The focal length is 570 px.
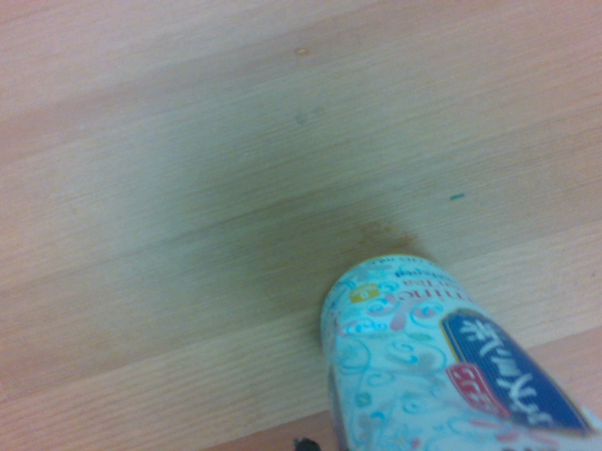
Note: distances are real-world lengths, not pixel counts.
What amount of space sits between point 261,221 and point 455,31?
92mm

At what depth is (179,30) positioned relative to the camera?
0.185 meters

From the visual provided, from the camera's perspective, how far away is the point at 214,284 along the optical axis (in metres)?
0.205

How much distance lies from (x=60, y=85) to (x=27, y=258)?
0.199ft

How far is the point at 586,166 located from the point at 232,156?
12.6cm

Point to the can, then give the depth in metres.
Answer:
(423, 367), 0.131 metres

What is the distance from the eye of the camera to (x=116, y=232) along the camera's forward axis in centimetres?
19.8

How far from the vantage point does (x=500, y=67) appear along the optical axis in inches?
7.72

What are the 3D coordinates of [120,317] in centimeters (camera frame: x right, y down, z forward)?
(-6.5, 3.5, 20.5)

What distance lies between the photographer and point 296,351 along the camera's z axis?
0.702 ft

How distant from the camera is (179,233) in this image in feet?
0.657

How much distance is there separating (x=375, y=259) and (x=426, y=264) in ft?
0.058

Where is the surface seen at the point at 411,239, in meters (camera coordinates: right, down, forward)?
(0.040, 0.007, 0.207)

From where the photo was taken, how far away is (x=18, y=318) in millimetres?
202

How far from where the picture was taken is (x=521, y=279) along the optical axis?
0.214 m
